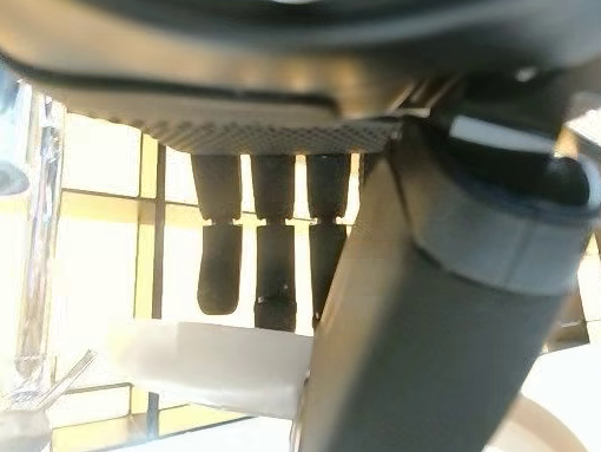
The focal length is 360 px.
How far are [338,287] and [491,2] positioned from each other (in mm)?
49

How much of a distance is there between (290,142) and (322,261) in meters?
0.056

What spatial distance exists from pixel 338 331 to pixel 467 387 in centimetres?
2.4

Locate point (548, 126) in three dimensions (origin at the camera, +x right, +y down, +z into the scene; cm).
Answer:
(3.4, -1.4, 5.0)

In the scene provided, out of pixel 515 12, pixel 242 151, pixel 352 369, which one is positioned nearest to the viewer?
pixel 515 12

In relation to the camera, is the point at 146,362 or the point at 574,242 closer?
the point at 574,242

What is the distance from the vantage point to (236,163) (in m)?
0.131

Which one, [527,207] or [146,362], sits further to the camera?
[146,362]

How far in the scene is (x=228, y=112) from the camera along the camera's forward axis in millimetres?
60

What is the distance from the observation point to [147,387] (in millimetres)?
104

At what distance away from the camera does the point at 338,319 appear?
0.068 meters

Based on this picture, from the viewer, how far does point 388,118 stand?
0.061 m

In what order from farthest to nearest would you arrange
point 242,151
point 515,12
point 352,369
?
point 242,151
point 352,369
point 515,12

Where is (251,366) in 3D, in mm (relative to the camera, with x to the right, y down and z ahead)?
(-13, 38, 94)

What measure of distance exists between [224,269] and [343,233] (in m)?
0.048

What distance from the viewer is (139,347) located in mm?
106

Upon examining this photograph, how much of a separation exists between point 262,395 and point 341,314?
0.040 m

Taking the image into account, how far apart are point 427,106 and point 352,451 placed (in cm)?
6.2

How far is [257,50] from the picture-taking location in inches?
1.89

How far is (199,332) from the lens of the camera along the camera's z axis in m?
0.101

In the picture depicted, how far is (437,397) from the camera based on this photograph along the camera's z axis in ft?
0.189

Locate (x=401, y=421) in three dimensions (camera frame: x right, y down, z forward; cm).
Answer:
(1.8, 3.5, 6.0)

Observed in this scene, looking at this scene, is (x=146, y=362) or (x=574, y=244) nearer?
(x=574, y=244)
